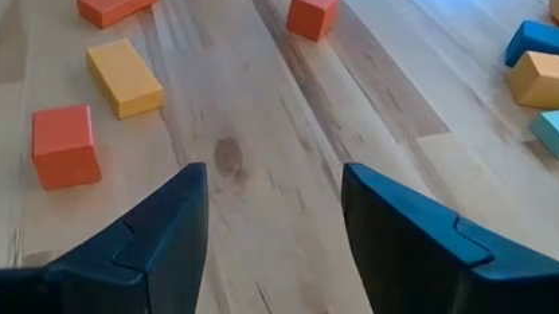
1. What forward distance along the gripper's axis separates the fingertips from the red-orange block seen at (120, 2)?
Approx. 249 millimeters.
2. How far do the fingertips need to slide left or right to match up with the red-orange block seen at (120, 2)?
My estimate is 103 millimeters left.
